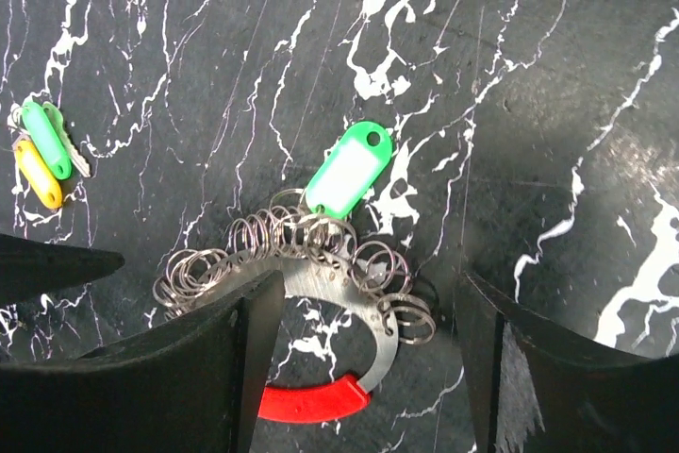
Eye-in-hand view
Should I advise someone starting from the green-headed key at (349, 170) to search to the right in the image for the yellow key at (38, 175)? no
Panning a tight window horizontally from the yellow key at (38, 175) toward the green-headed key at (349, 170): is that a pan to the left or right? right
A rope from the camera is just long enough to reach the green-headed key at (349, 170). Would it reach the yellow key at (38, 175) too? no
